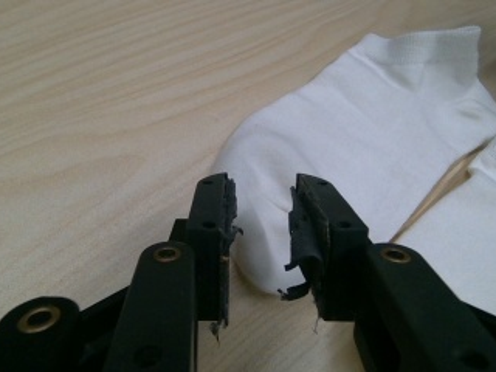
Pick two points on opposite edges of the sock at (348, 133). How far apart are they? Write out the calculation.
Real span ≈ 8.3 cm
Edges: (312, 81), (407, 217)
Span in pixels = √((407 - 312)² + (217 - 81)²) = 166 px
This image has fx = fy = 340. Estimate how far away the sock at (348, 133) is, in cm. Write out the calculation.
Distance from the camera = focal length × real span / span in pixels = 340 × 8.3 / 166 = 17.0 cm
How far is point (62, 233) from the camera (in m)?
0.121
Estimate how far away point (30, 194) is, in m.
0.126
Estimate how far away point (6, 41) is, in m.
0.161
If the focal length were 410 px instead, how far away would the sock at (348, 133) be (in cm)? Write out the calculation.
Distance from the camera = focal length × real span / span in pixels = 410 × 8.3 / 166 = 20.5 cm
